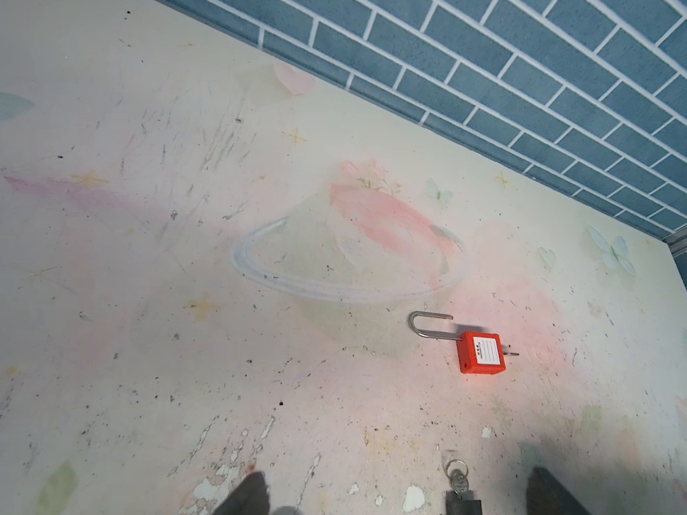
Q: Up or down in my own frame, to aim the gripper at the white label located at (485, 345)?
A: Down.
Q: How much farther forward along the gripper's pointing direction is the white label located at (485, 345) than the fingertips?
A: 243 millimetres.
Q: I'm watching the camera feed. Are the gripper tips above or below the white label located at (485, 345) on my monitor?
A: Below.
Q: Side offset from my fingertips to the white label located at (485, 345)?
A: Right by 101 millimetres.
